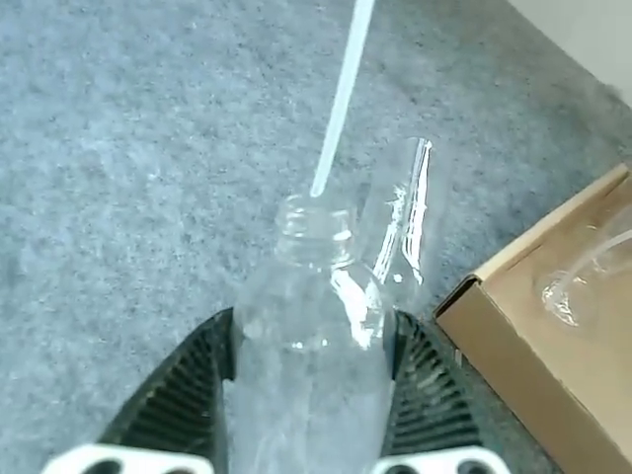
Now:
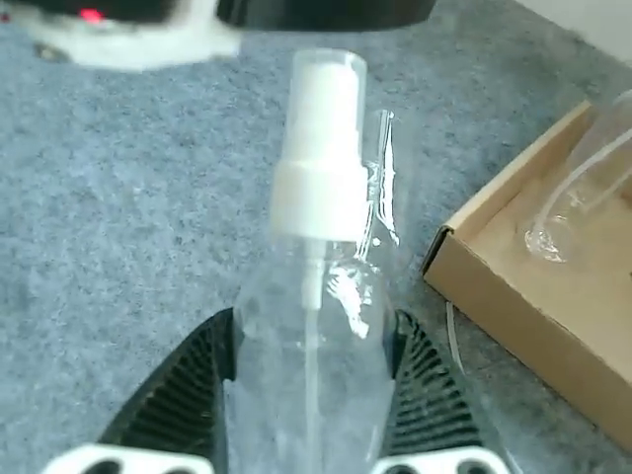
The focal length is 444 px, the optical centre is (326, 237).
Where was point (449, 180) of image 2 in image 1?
[473, 220]
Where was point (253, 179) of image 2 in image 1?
[273, 184]
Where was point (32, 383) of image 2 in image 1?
[7, 372]
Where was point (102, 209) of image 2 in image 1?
[110, 191]
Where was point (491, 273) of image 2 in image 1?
[515, 333]
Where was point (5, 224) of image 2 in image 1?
[4, 189]
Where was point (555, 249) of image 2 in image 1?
[569, 311]
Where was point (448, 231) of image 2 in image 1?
[475, 281]
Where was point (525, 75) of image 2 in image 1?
[559, 123]
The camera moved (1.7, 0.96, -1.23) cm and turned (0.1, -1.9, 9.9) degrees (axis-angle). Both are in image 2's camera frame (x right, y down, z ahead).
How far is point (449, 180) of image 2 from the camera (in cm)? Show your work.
In image 1: (473, 220)
Lens distortion: small
Without the rotation = (473, 220) rotated by (-0.1, 1.9, -9.9) degrees = (484, 194)
Disparity in x = 484 - 449 = 35 px
Pixels from centre = 484 - 326 = 158 px
Depth = (focal length * move right - pixels from centre * move ahead) / disparity = (444 * 1.7 - 158 * (-1.23)) / 35 = (754.8 - (-194.34)) / 35 = 949.14 / 35 = 27.1 cm
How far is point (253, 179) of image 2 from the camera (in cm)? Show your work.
In image 1: (273, 184)
Lens distortion: small
Without the rotation = (273, 184) rotated by (-0.1, 1.9, -9.9) degrees = (280, 194)
Disparity in x = 280 - 253 = 27 px
Pixels from centre = 280 - 326 = -46 px
Depth = (focal length * move right - pixels from centre * move ahead) / disparity = (444 * 1.7 - (-46) * (-1.23)) / 27 = (754.8 - 56.58) / 27 = 698.22 / 27 = 25.9 cm
